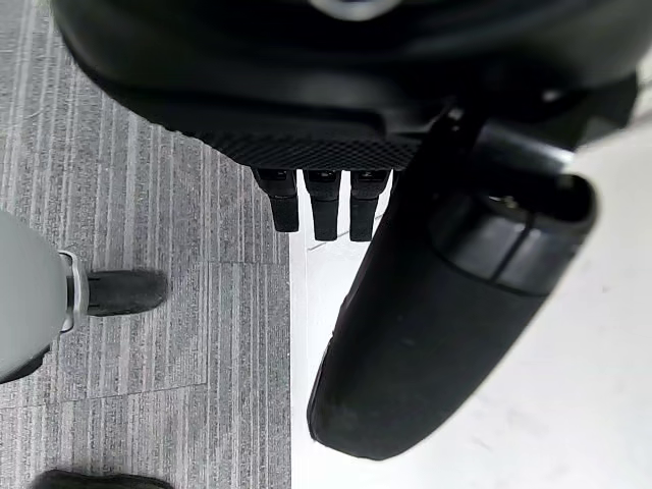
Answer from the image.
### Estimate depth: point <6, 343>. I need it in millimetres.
That's 165mm.

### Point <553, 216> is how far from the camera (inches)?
About 1.6in from the camera.

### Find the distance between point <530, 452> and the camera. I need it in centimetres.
About 19.3cm from the camera.

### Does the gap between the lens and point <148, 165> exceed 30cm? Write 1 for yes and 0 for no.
1

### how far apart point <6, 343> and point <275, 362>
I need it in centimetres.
I'd say 45.0cm.

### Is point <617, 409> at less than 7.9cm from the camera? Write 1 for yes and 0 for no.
0

